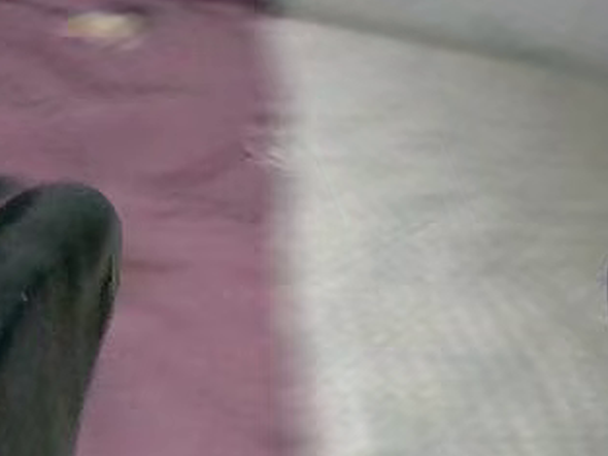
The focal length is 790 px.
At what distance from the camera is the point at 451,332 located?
731 mm

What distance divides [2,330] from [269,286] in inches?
24.31

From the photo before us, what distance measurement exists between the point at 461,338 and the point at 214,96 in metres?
0.431

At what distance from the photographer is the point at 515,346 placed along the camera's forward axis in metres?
0.733

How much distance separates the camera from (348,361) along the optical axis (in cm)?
66.8

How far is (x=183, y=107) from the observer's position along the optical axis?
917mm

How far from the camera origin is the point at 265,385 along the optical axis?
586 mm

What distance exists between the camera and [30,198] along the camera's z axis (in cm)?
9.3

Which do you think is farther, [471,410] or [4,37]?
[4,37]

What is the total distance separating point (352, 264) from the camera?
78.5 centimetres

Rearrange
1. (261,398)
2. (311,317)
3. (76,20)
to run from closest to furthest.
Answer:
(261,398), (311,317), (76,20)

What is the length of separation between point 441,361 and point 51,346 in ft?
2.102

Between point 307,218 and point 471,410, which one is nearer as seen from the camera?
point 471,410

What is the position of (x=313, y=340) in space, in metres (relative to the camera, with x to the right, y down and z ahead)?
(0.008, 0.095, 0.680)

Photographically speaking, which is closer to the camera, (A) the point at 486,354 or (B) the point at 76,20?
(A) the point at 486,354

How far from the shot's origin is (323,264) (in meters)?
0.774

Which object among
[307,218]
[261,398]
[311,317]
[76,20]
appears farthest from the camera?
[76,20]

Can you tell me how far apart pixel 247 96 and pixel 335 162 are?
5.48 inches

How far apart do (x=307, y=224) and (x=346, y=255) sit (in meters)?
0.059

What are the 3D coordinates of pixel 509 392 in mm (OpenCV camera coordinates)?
(177, 141, 680)

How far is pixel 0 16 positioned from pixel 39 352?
1.027 m

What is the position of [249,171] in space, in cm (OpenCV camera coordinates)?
(-5.8, -6.1, 84.1)

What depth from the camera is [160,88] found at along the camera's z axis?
944 mm
